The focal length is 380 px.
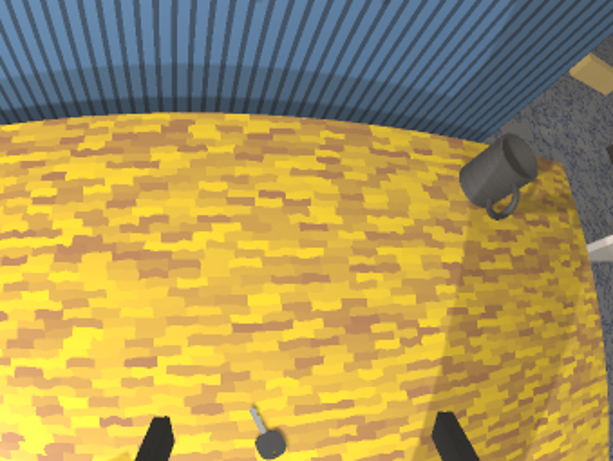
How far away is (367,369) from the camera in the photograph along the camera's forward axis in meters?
0.37

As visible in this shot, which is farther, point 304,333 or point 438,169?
point 438,169

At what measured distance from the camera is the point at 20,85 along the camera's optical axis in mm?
478

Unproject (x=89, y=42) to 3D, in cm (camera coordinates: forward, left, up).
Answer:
(44.8, 30.5, 28.2)

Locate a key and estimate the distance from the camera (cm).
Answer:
(268,440), 32.0 cm

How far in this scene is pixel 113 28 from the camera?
43.7cm

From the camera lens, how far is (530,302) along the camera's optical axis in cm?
47.0

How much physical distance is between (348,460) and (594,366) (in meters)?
0.46

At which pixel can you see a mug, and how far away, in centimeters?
(498,176), 43.5 centimeters

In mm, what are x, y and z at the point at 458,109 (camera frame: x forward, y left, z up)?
(718, -309, 252)

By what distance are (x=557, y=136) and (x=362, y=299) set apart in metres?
1.97

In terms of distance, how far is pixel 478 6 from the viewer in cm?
46.3

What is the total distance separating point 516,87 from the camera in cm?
64.3

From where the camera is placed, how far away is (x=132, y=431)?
0.955 feet

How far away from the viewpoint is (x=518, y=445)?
1.286 feet

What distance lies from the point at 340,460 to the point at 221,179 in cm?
31.8

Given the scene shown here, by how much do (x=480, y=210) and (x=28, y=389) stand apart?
57.9 centimetres
